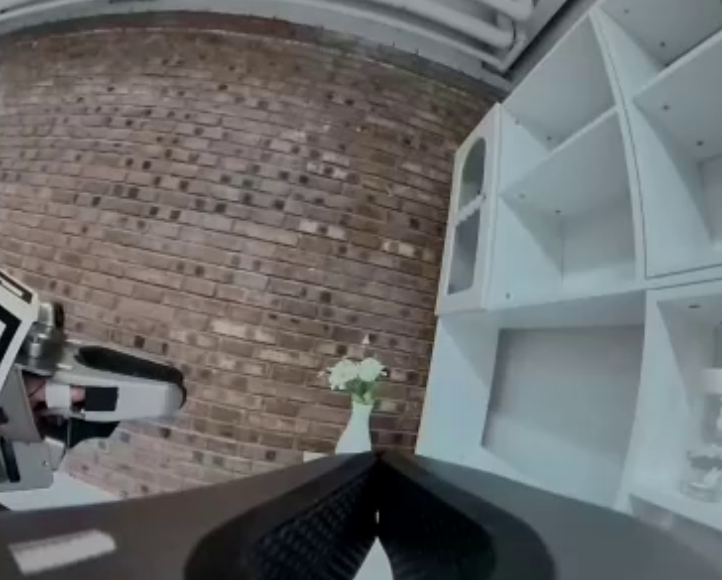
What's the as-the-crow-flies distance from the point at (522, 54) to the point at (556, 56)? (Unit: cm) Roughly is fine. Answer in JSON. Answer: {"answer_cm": 98}
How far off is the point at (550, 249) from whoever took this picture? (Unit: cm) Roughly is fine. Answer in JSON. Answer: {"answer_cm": 72}
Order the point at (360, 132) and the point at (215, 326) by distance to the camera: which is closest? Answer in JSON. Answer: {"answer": "point at (215, 326)"}
